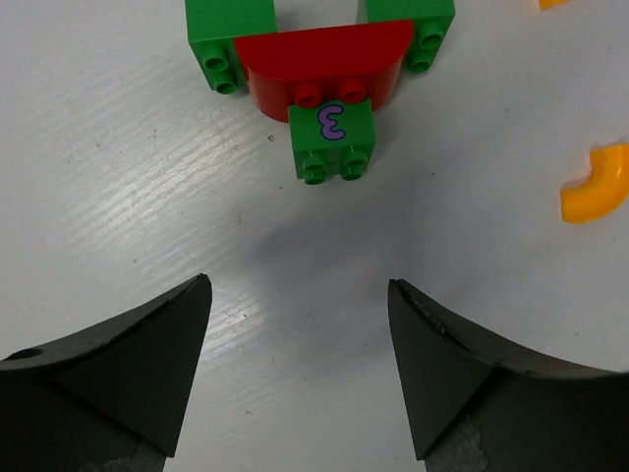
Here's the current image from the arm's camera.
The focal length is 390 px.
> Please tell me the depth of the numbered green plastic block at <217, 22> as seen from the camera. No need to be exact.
Roughly 0.13 m.
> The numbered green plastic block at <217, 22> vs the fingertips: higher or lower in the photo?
In the photo, the numbered green plastic block at <217, 22> appears higher than the fingertips.
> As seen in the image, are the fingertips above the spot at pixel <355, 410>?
Yes.
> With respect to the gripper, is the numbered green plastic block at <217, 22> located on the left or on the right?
Left, I think.
